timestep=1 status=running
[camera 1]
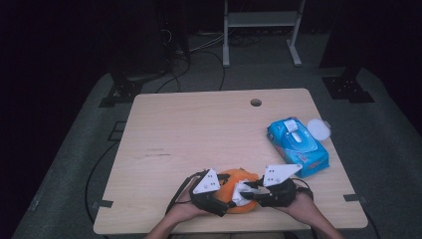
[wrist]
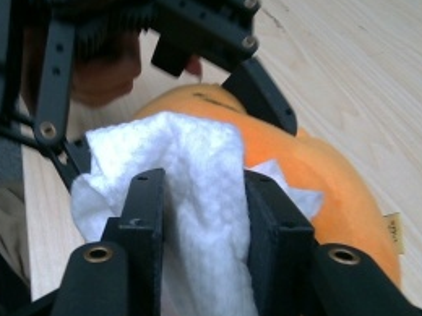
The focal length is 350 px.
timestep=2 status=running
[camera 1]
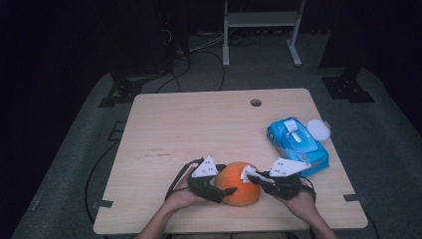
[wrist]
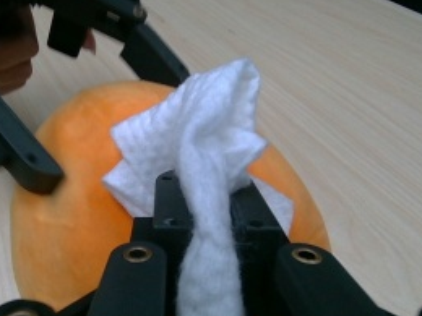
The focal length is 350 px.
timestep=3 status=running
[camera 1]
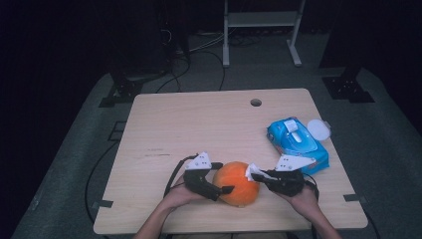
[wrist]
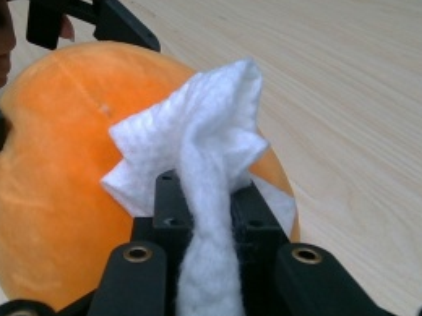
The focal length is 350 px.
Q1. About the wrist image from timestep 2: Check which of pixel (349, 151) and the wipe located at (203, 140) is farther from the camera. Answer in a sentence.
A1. In terms of distance to the camera, between pixel (349, 151) and the wipe located at (203, 140) the larger belongs to pixel (349, 151).

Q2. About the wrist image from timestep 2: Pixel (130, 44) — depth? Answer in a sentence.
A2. The distance from the camera to pixel (130, 44) is 17.6 cm.

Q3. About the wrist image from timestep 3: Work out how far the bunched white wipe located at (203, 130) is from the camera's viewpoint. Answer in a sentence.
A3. The range from the camera to the bunched white wipe located at (203, 130) is 9.3 cm.

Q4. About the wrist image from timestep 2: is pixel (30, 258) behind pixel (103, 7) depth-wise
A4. No.

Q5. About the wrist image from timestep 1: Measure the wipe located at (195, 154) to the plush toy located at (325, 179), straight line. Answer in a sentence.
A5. distance from the wipe located at (195, 154) to the plush toy located at (325, 179) is roughly 4.2 cm

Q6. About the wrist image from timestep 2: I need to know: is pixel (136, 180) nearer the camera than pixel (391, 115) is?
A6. Yes.

